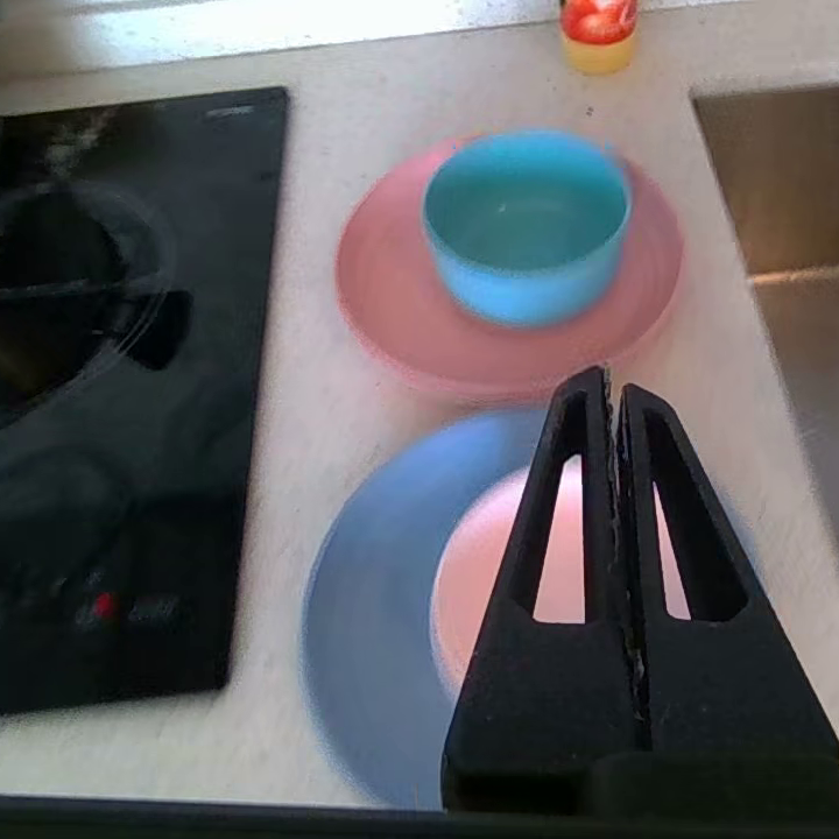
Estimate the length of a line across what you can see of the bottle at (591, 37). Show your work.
Actual size ≈ 5.6 cm
Edge pixels: (562, 37), (634, 37)
Apparent size = 634 − 562 = 72 px
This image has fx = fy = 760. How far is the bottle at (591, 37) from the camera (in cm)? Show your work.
Distance = focal length × actual size / apparent size = 760 × 5.6 / 72 = 59.1 cm
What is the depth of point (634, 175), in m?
0.50
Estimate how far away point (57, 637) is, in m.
0.37
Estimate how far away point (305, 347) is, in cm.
47.7
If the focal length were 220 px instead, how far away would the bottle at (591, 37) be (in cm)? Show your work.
Distance = focal length × actual size / apparent size = 220 × 5.6 / 72 = 17.1 cm
